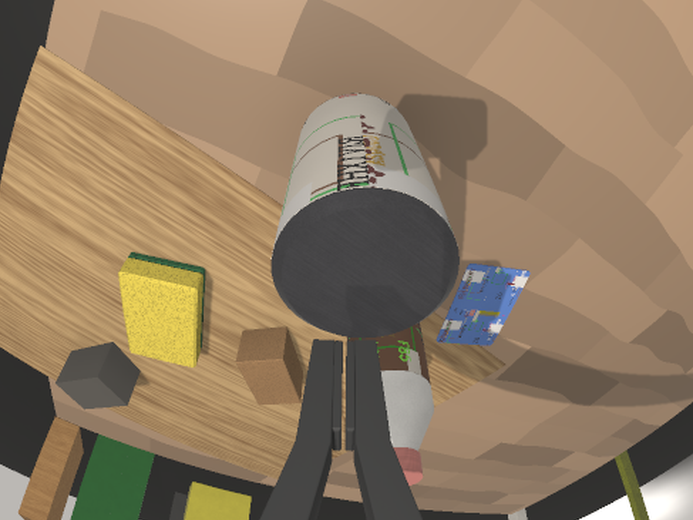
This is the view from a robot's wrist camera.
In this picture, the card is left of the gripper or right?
Right
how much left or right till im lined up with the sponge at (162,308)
13.1 cm to the left
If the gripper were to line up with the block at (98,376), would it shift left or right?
Left
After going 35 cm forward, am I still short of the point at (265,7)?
No
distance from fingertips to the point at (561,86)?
21.0 cm
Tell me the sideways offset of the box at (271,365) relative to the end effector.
5.3 cm to the left
